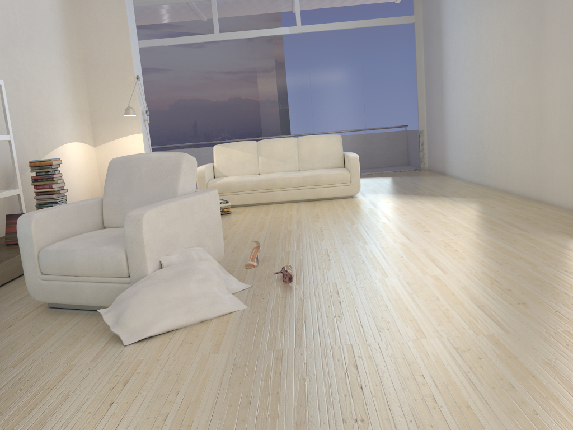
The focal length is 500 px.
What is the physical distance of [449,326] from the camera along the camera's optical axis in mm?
2220

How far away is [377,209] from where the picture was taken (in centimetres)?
553

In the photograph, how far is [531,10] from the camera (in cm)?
502

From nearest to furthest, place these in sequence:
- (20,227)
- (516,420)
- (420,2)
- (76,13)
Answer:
(516,420), (20,227), (76,13), (420,2)

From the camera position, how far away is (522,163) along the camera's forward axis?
549cm

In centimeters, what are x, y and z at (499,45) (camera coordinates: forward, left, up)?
(584, -251, 199)

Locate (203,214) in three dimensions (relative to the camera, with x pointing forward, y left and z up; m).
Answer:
(3.15, 0.52, 0.01)

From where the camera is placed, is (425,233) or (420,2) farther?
(420,2)

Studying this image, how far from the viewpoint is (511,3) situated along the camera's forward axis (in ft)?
17.9

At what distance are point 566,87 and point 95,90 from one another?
580 cm

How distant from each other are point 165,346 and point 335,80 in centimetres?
793

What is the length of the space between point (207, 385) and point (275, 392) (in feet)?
0.89

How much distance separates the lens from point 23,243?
2.91 meters

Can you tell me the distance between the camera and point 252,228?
4987mm

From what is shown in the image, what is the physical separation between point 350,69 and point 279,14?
27.9 ft

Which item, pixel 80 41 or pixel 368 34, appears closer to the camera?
pixel 80 41

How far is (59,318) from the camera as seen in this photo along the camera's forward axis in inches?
109

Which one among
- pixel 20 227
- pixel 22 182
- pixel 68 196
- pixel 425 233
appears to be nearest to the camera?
pixel 20 227

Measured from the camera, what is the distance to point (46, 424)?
169 centimetres

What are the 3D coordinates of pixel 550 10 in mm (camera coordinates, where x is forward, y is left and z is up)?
(4654, -2474, 1918)

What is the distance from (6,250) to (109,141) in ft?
10.9

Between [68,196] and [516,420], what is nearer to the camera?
[516,420]

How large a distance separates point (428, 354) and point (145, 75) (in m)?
13.1
